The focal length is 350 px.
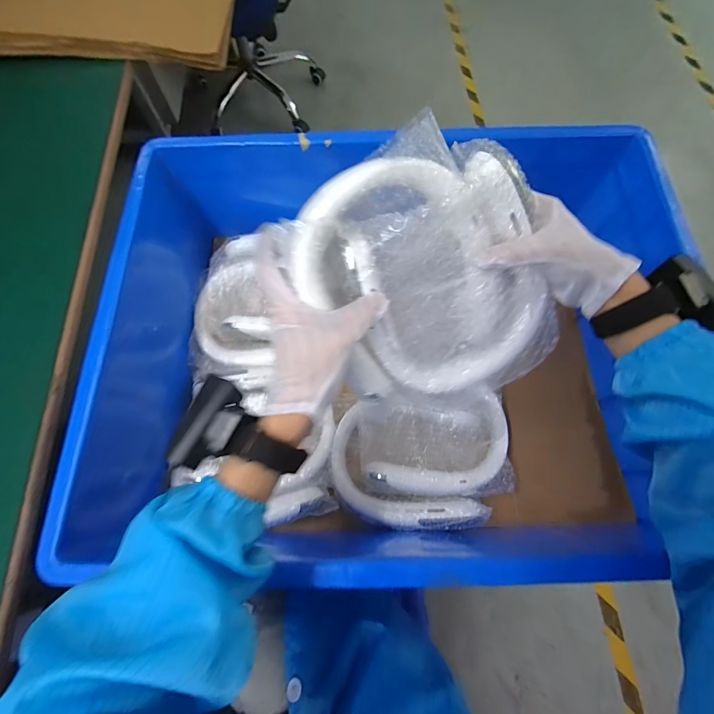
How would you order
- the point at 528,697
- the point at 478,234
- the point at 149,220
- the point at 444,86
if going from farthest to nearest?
the point at 444,86 > the point at 528,697 > the point at 149,220 > the point at 478,234

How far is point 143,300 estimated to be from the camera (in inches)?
22.80

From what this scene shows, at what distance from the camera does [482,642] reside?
3.018ft

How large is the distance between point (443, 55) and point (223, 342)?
187.2cm

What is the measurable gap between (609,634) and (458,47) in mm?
2293

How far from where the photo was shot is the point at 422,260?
0.978 feet

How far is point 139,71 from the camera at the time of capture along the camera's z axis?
111.5 cm

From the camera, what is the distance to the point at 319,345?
0.902 feet

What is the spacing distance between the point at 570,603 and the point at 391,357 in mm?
1019

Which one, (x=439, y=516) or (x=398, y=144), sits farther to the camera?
(x=439, y=516)

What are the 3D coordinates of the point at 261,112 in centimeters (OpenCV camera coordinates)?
(-42.5, -109.0, 157.7)

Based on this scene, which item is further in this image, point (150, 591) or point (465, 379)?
point (465, 379)

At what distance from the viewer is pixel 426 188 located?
11.17 inches

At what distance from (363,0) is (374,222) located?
2.150 meters

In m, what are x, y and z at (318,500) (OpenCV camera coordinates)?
(-0.051, 0.193, 0.475)

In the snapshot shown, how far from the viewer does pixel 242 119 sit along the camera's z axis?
5.029ft

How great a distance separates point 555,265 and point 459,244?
8.2 cm

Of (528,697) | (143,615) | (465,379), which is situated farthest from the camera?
(528,697)

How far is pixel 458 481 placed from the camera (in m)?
0.483

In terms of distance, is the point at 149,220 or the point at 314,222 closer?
the point at 314,222

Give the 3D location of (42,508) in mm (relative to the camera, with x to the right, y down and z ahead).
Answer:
(-299, 144, 336)

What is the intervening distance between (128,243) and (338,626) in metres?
0.555

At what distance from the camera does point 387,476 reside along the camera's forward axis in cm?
48.6
